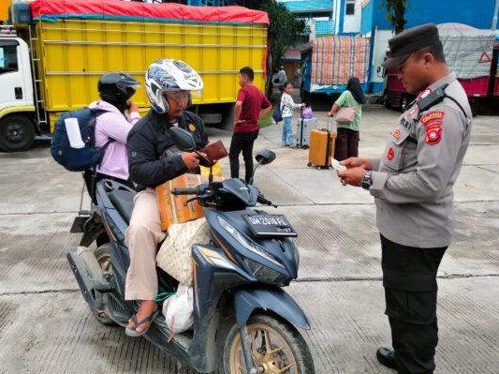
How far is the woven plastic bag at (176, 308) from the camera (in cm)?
254.7
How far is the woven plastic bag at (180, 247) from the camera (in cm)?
256.4
